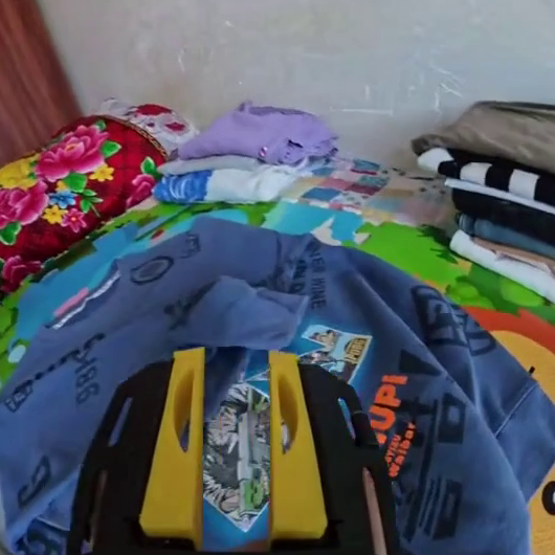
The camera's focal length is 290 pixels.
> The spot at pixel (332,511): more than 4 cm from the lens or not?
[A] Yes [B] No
A
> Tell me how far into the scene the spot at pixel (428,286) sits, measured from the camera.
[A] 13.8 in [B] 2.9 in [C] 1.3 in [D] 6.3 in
A
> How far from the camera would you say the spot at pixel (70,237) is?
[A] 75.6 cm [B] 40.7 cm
A
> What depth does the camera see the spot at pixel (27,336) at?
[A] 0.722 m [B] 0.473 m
B
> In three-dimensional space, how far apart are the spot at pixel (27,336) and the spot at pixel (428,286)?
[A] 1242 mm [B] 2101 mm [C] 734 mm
C
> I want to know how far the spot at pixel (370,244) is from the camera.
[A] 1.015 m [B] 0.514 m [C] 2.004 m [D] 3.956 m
B
